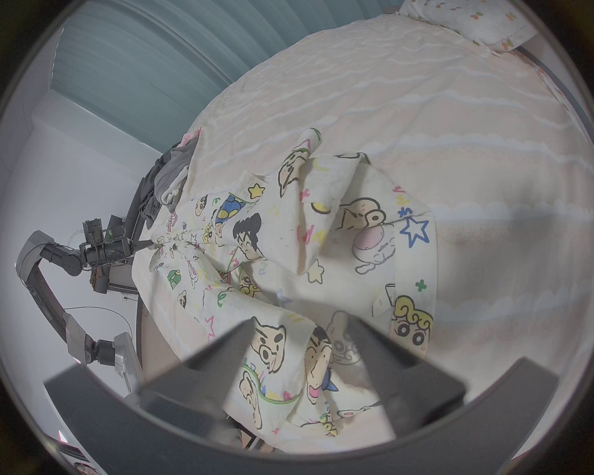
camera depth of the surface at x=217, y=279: 0.170 m.
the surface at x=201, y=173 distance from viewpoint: 0.366 m.
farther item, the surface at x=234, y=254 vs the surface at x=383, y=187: The surface at x=234, y=254.
